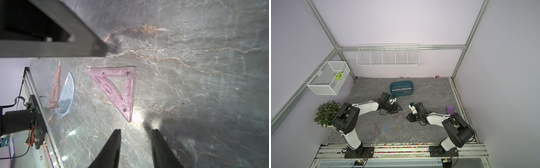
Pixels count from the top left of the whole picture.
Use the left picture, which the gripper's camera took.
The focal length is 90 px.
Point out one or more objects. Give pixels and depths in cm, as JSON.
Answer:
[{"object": "bluish protractor", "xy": [66, 96], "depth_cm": 22.2}, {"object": "pink-purple triangle ruler", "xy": [125, 87], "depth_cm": 13.4}]

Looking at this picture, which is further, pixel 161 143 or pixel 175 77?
pixel 175 77

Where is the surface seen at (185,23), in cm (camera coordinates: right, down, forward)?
(5.3, -5.8, 10.0)

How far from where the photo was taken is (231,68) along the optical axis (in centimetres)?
7.9

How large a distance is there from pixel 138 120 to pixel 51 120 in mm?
284

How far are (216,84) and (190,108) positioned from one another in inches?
1.15

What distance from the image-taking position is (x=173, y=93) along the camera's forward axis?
101mm

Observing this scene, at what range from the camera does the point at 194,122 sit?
0.292 ft

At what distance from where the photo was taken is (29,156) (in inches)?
12.53

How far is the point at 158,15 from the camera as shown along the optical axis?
117 mm

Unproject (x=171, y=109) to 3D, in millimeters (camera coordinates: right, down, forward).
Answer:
(39, 28, 101)

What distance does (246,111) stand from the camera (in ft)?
0.240

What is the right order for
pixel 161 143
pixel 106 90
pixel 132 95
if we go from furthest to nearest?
pixel 106 90 → pixel 132 95 → pixel 161 143

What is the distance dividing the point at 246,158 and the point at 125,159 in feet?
0.392

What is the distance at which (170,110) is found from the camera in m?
0.101

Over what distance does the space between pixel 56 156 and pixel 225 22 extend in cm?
37.5

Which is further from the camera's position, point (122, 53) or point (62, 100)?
point (62, 100)

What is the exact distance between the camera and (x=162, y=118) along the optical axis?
10.4cm
